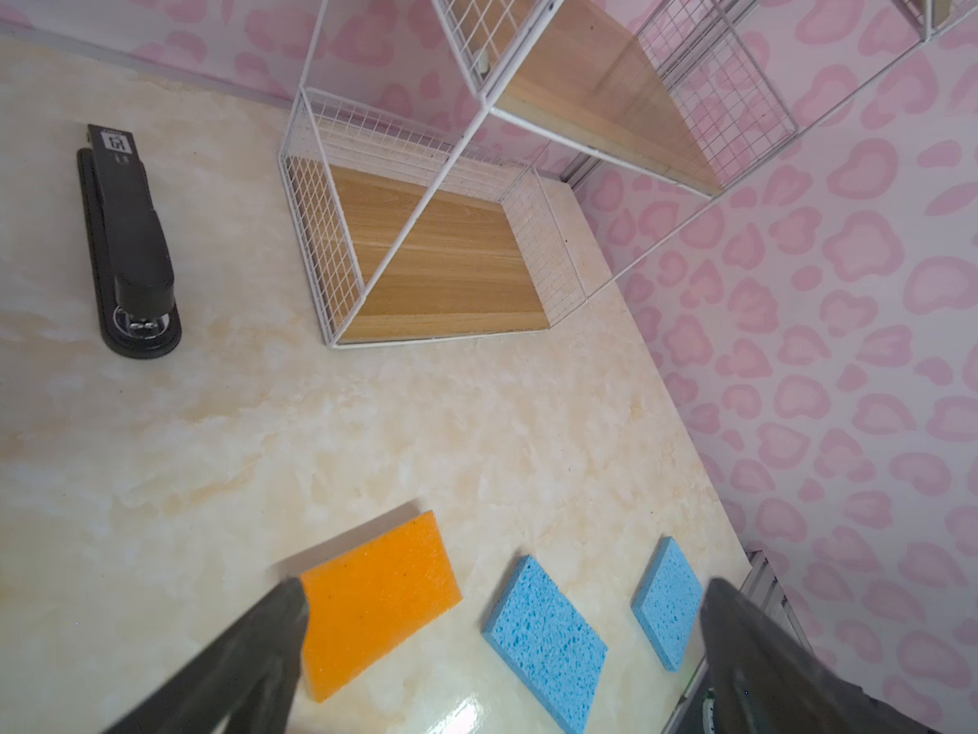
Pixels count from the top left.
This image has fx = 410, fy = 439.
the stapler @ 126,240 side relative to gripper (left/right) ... left
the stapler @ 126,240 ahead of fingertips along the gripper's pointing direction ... 0.192 m
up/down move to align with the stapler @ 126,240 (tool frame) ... up: 0.041 m
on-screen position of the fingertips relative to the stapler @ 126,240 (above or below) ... below
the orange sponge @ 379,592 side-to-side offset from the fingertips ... left: 0.083 m
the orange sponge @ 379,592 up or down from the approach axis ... down
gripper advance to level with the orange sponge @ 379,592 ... 0.133 m
